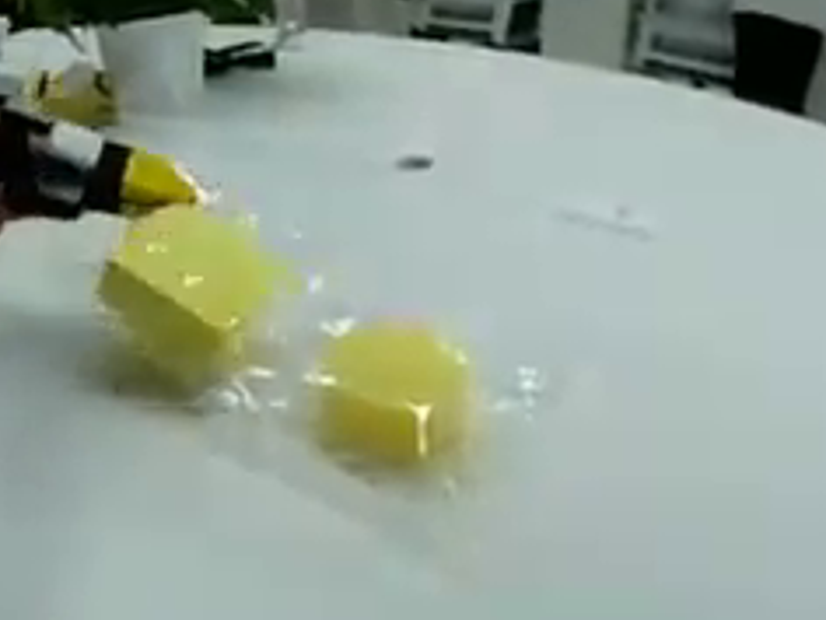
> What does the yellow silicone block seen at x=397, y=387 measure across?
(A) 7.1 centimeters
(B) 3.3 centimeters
A
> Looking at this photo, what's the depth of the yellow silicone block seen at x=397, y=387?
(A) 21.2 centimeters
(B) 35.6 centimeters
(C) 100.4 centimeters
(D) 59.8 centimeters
B
